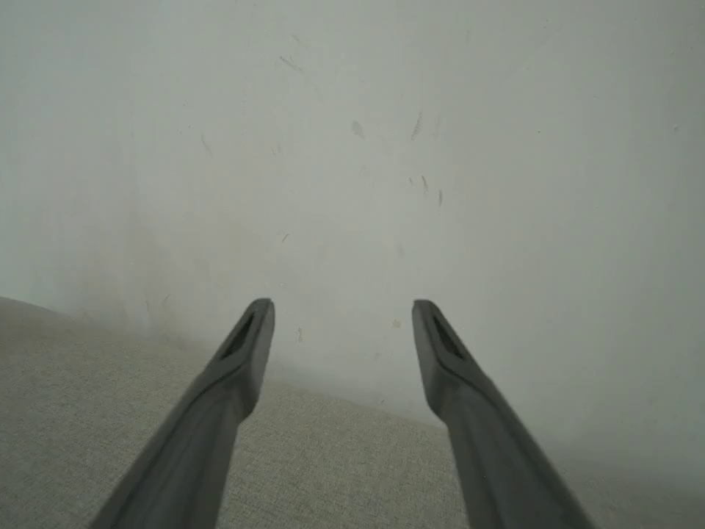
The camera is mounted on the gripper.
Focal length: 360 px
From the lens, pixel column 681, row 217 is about 293 millimeters away.
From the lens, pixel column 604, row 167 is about 302 millimeters away.
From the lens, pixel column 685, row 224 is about 294 millimeters away.
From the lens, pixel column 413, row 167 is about 347 millimeters away.
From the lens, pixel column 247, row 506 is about 214 millimeters away.
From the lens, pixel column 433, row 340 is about 90 millimeters away.
